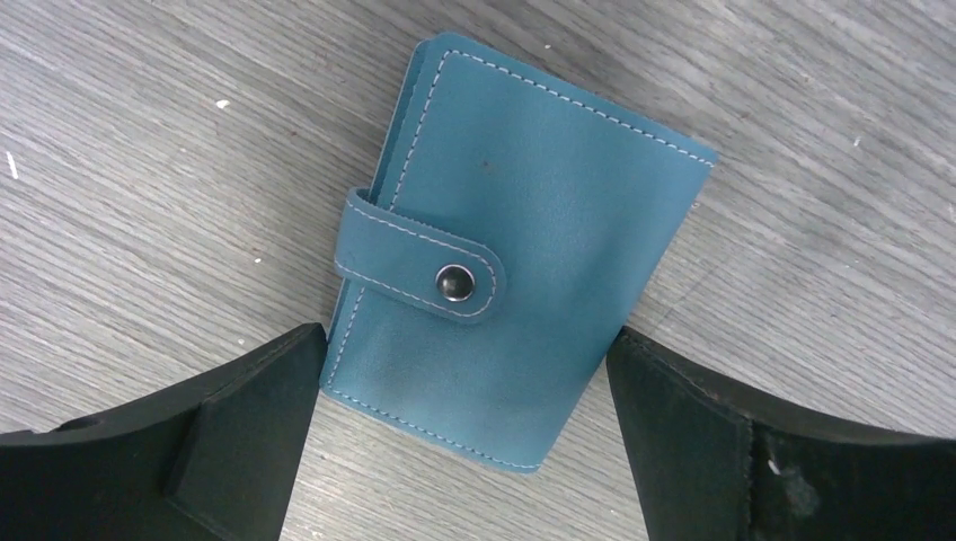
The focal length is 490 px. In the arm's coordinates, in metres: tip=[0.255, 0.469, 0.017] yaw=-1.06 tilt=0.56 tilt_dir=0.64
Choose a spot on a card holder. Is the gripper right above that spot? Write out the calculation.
Card holder: pixel (509, 225)
Where the gripper would land: (462, 335)
Offset right in the image ~ 0.013 m
Offset up in the image ~ 0.039 m
Image right, in the arm's axes = (cos(yaw), sin(yaw)) = (cos(-1.06), sin(-1.06)) = (0.489, -0.872)
Image up, in the arm's axes = (-sin(yaw), cos(yaw)) = (0.872, 0.489)
Move = offset right * image right + offset up * image up = 0.013 * (0.489, -0.872) + 0.039 * (0.872, 0.489) = (0.040, 0.008) m
Goal = tip + move = (0.255, 0.469) + (0.040, 0.008) = (0.295, 0.477) m
Length of the move = sqrt(0.040**2 + 0.008**2) = 0.041 m
Lined up (within 0.02 m)? 0.041 >= 0.02, so no
